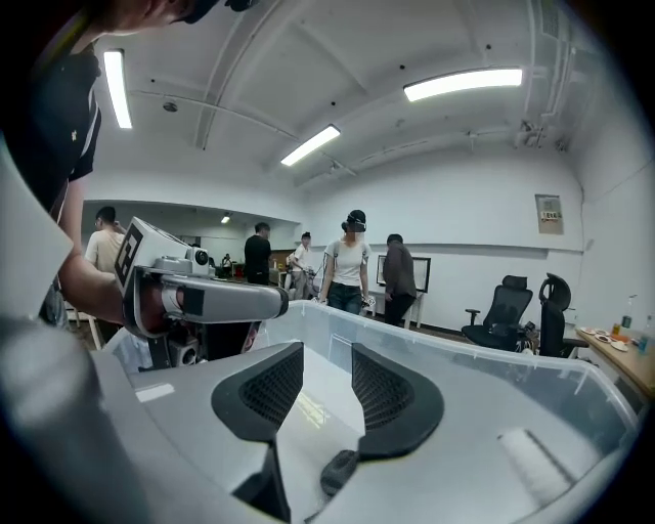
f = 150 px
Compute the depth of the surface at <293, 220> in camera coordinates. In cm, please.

400.0 centimeters.

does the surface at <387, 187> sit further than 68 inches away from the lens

yes

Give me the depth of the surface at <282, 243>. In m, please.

Estimated at 5.075 meters.

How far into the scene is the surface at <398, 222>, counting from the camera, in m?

It's roughly 2.579 meters from the lens.

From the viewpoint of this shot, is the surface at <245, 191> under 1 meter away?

no

